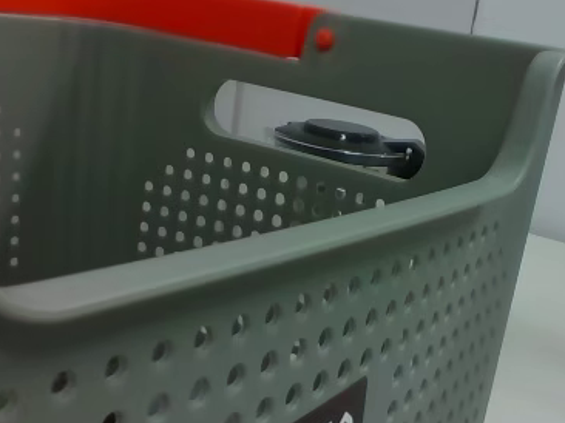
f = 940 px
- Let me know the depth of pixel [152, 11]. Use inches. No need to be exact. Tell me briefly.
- It's about 17 inches away.
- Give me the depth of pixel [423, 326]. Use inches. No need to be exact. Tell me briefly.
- I'd estimate 10 inches.
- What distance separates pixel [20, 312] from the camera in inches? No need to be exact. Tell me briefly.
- 5 inches or so.
